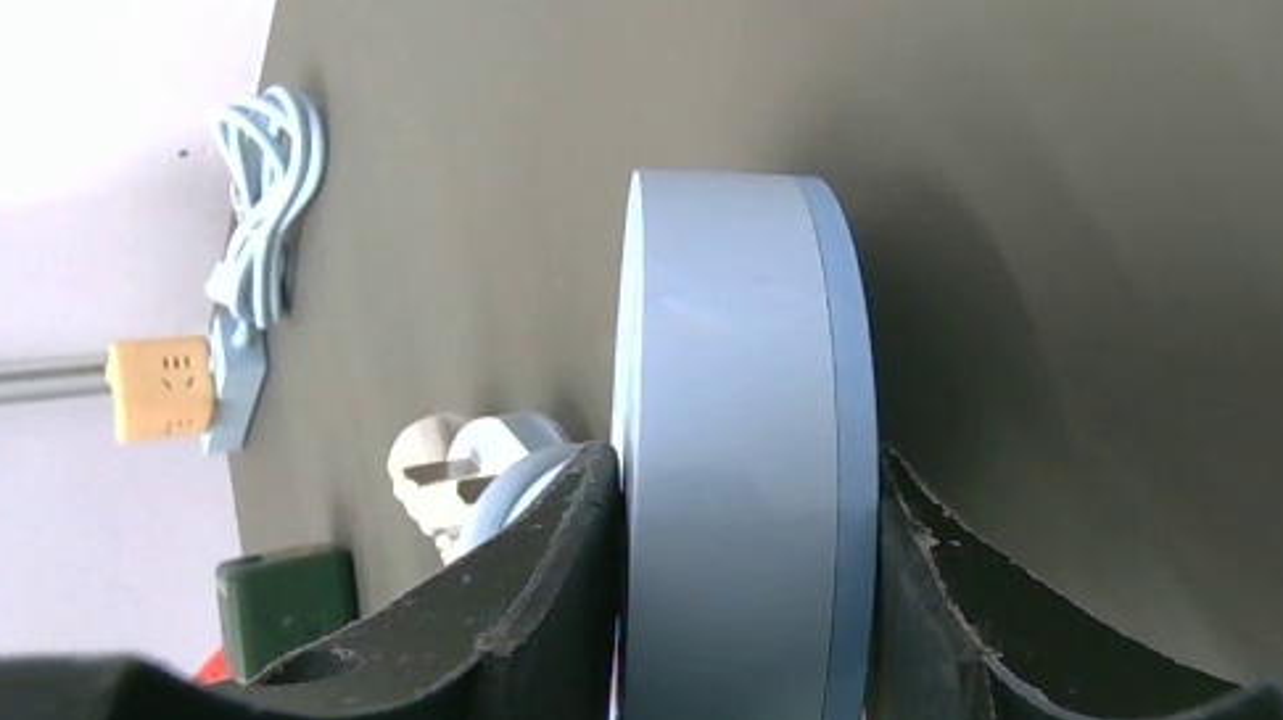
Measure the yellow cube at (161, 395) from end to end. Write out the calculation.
Physical size ≈ 6.5 cm
Opposite edges: (156, 341), (165, 438)
Apparent size = √((165 - 156)² + (438 - 341)²) = 97 px
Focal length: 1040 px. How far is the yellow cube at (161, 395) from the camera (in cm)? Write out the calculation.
Distance from the camera = focal length · physical size / apparent size = 1040 · 6.5 / 97 = 69.7 cm
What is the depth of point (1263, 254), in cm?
12.2
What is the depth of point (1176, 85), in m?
0.13
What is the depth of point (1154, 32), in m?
0.13
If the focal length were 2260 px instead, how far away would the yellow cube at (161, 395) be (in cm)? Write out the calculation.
Distance from the camera = focal length · physical size / apparent size = 2260 · 6.5 / 97 = 151.4 cm
